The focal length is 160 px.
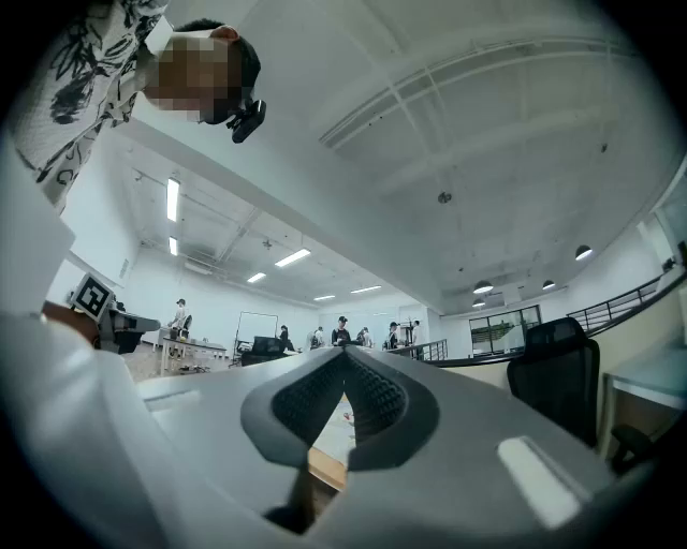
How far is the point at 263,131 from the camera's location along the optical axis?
119.2 cm

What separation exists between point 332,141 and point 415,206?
2.041m

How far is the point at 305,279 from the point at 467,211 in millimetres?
5992

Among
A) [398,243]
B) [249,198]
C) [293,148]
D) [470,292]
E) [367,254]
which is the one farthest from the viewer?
[470,292]

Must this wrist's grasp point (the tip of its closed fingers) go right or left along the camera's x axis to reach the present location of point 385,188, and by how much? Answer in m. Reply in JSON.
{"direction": "right", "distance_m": 0.774}

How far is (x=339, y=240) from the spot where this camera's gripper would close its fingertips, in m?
1.654

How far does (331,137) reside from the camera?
5.819 ft

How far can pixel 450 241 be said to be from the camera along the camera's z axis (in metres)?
3.841

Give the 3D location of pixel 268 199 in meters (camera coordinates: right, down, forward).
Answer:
(-0.596, -0.545, 1.180)

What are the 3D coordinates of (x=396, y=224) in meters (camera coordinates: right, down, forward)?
(1.146, -0.926, 3.314)

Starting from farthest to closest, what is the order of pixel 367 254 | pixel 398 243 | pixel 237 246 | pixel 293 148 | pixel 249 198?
pixel 237 246
pixel 398 243
pixel 367 254
pixel 293 148
pixel 249 198

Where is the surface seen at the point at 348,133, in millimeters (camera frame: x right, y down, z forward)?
(67, -1724, 1726)

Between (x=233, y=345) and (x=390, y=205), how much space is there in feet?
20.679

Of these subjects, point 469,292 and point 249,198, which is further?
point 469,292

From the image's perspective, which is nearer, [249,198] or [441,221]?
[249,198]

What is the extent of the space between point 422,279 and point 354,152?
3.473m

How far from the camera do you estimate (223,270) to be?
5.103 m

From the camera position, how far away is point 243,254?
493.1 cm

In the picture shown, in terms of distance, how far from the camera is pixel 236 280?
17.839 feet

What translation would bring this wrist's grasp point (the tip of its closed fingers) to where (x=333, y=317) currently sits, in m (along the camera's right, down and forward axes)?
(-0.411, 2.086, 6.593)

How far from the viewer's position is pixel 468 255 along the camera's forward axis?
4.213m

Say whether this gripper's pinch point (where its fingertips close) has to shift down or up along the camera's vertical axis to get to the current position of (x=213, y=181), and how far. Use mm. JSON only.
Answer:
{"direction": "up", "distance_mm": 712}

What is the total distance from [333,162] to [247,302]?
18.607 ft

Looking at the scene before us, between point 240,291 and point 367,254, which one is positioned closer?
point 367,254

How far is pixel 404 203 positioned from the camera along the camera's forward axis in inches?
116.26

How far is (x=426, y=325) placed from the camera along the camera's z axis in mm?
4877

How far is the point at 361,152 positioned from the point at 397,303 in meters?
5.131
